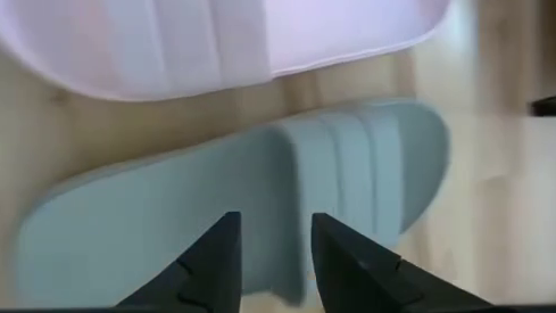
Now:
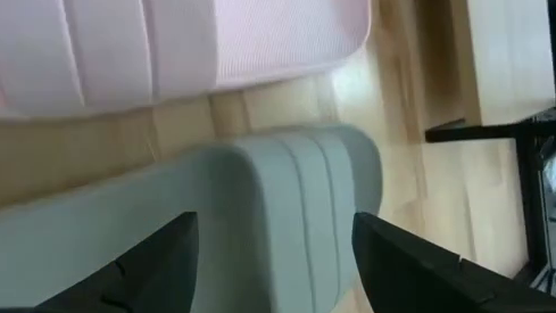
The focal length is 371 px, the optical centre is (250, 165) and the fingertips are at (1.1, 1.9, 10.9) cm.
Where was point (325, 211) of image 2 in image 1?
[364, 190]
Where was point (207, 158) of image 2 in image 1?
[262, 136]
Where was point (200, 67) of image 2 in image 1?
[258, 66]
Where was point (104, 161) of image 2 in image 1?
[195, 127]
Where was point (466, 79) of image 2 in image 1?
out of view
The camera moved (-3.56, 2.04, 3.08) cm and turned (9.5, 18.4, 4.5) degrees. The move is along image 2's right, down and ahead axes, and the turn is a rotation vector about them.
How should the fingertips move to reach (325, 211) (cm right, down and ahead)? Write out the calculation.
In image 1: (364, 190)
Lens distortion: small
With the camera's turn undone = (364, 190) rotated by (-9.5, -18.4, -4.5) degrees = (246, 247)
Disparity in x = 246 - 325 = -79 px
Pixels from centre = 246 - 250 = -4 px
Depth = (focal length * move right - pixels from centre * move ahead) / disparity = (371 * (-3.56) - (-4) * 3.08) / (-79) = (-1320.76 - (-12.32)) / (-79) = -1308.44 / (-79) = 16.6 cm
Right of the camera = (x - centre x) * depth / focal length = (325 - 250) * 16.6 / 371 = 3.4 cm
Down from the camera = (y - centre y) * depth / focal length = (211 - 165) * 16.6 / 371 = 2.1 cm
From the fingertips = (right, down, depth) - fingertips = (3.4, 2.1, 16.6) - (1.1, 1.9, 10.9) = (2.3, 0.2, 5.7) cm
Between the fingers? no
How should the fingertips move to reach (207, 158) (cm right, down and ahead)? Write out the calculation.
In image 1: (262, 136)
Lens distortion: small
With the camera's turn undone = (262, 136) rotated by (-9.5, -18.4, -4.5) degrees = (140, 202)
Disparity in x = 140 - 207 = -67 px
Pixels from centre = 140 - 250 = -110 px
Depth = (focal length * move right - pixels from centre * move ahead) / disparity = (371 * (-3.56) - (-110) * 3.08) / (-67) = (-1320.76 - (-338.8)) / (-67) = -981.96 / (-67) = 14.7 cm
Right of the camera = (x - centre x) * depth / focal length = (207 - 250) * 14.7 / 371 = -1.7 cm
Down from the camera = (y - centre y) * depth / focal length = (158 - 165) * 14.7 / 371 = -0.3 cm
From the fingertips = (right, down, depth) - fingertips = (-1.7, -0.3, 14.7) - (1.1, 1.9, 10.9) = (-2.8, -2.2, 3.8) cm
Between the fingers? no
